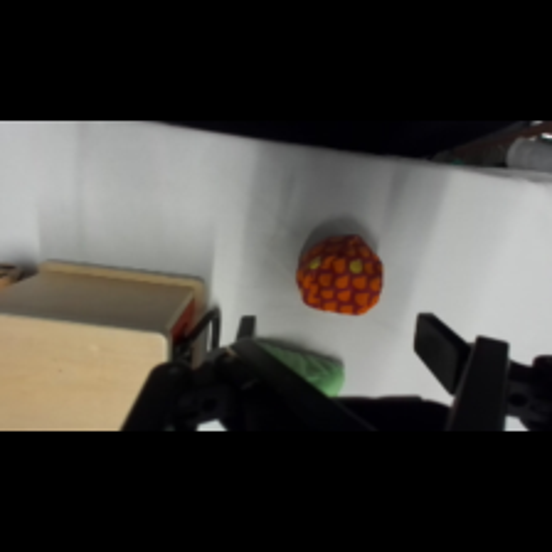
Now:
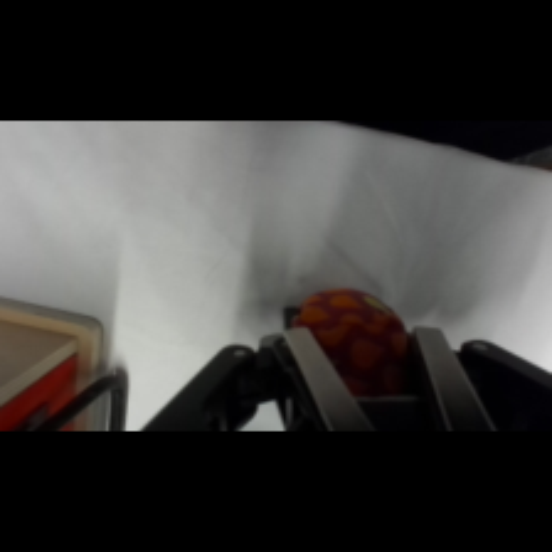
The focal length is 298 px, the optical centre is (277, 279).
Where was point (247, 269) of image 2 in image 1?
[289, 238]
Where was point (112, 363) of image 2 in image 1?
[210, 303]
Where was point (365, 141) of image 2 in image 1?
[351, 159]
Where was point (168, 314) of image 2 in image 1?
[244, 269]
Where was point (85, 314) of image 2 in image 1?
[193, 274]
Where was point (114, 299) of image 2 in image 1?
[211, 263]
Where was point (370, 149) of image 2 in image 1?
[354, 162]
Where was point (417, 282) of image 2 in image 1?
[386, 235]
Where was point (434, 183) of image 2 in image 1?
[391, 178]
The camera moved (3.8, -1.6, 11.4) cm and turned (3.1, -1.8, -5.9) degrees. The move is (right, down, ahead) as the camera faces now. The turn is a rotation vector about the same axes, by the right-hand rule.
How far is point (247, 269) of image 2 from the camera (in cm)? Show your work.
In image 1: (289, 238)
Lens distortion: small
Without the rotation = (289, 238) rotated by (-3.1, 1.8, 5.9) degrees = (302, 256)
Shift in x = 302 - 247 = 55 px
Pixels from centre = 302 - 277 = 25 px
Depth = (focal length · move right - pixels from centre · move ahead) / shift = (298 · 3.8 - 25 · 11.4) / 55 = (1132.4 - 285) / 55 = 847.4 / 55 = 15.4 cm
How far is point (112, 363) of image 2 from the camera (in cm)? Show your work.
In image 1: (210, 303)
Lens distortion: small
Without the rotation = (210, 303) rotated by (-3.1, 1.8, 5.9) degrees = (217, 313)
Shift in x = 217 - 112 = 105 px
Pixels from centre = 217 - 277 = -60 px
Depth = (focal length · move right - pixels from centre · move ahead) / shift = (298 · 3.8 - (-60) · 11.4) / 105 = (1132.4 - (-684)) / 105 = 1816.4 / 105 = 17.3 cm
